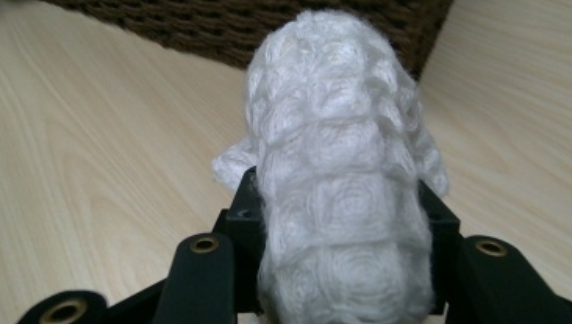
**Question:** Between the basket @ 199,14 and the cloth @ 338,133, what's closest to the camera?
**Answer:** the cloth

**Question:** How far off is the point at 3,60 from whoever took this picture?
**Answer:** about 28.0 centimeters

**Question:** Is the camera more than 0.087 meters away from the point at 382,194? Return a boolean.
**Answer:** false

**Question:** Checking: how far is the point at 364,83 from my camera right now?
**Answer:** about 7.4 centimeters

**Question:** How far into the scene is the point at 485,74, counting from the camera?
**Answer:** about 21.4 centimeters

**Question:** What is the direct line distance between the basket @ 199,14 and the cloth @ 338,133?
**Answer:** about 18.7 centimeters

